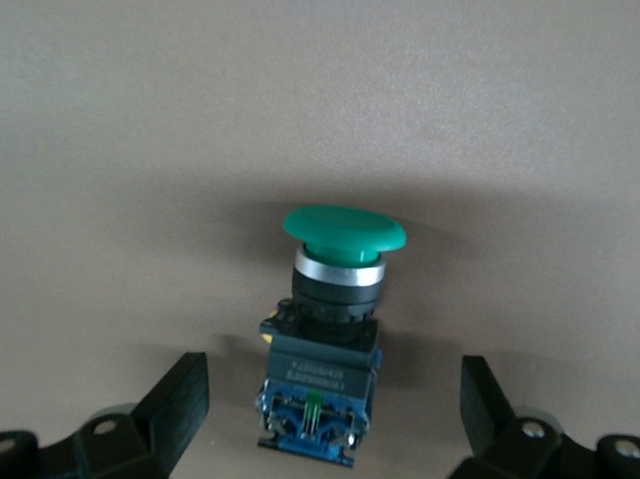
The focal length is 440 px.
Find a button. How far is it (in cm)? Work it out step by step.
Location: (342, 232)
Opposite edges: (284, 223), (403, 246)
Size in the image = sqrt((403 - 284)**2 + (246 - 223)**2) = 121 px
True size ~ 3.9 cm
Distance = focal length * true size / size in the image = 440 * 3.9 / 121 = 14.2 cm
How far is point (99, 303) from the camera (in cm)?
17.1
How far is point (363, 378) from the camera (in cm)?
13.8
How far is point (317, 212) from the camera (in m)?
0.148
